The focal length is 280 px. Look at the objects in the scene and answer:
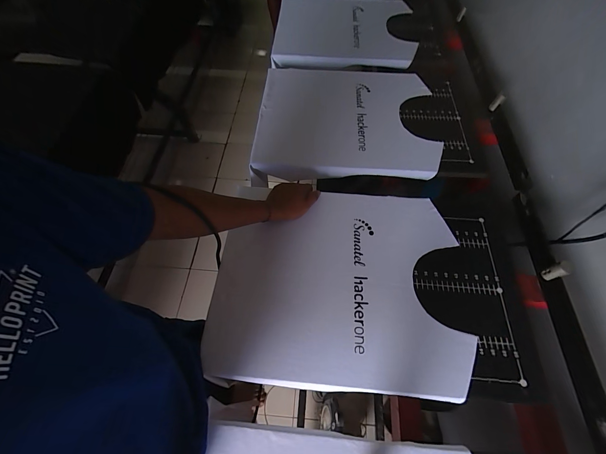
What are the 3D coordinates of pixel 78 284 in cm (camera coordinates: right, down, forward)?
(-23.0, 6.0, 28.7)

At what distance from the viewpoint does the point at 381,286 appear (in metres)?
0.554

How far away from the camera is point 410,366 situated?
483 mm

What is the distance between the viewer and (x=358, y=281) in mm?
560

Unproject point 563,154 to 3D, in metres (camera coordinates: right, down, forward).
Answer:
(0.618, -0.172, 0.662)

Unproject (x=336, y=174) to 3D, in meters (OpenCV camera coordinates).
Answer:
(0.086, -0.136, 0.729)

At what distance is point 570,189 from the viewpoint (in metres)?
0.653

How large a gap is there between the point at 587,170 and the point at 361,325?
23.71 inches

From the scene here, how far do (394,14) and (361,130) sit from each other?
0.690 meters

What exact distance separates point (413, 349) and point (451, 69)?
36.52 inches

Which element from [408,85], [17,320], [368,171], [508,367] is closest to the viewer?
[17,320]

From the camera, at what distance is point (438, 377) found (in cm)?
47.5

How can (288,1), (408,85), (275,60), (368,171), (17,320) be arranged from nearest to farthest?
(17,320)
(368,171)
(408,85)
(275,60)
(288,1)

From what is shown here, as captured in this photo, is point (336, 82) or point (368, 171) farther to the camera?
point (336, 82)

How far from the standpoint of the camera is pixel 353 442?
17.17 inches

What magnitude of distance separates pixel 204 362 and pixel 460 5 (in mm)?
1339

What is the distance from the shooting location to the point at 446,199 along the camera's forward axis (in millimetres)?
729

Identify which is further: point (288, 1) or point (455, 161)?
point (288, 1)

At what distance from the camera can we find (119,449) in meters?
0.252

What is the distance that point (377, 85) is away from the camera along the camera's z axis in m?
0.866

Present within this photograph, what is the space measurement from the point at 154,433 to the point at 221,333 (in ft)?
0.731

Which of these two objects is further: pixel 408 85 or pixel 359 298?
pixel 408 85

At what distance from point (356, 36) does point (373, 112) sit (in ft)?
1.405
